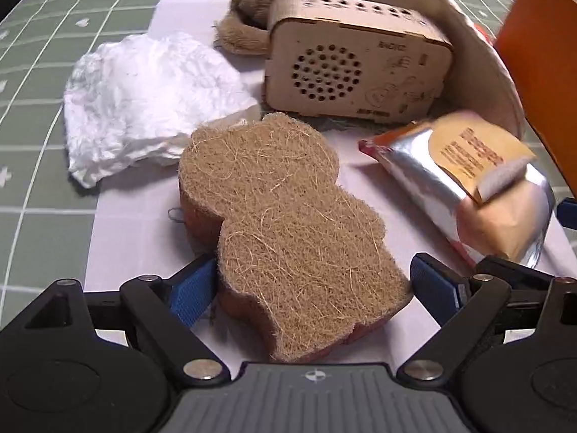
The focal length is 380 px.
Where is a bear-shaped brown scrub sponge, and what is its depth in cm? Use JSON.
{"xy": [283, 227], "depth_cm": 14.2}
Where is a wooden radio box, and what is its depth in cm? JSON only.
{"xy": [354, 61], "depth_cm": 21.5}
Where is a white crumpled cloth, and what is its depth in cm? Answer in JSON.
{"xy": [147, 101], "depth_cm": 20.2}
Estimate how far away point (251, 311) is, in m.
0.130
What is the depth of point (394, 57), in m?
0.213
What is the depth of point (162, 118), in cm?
19.7
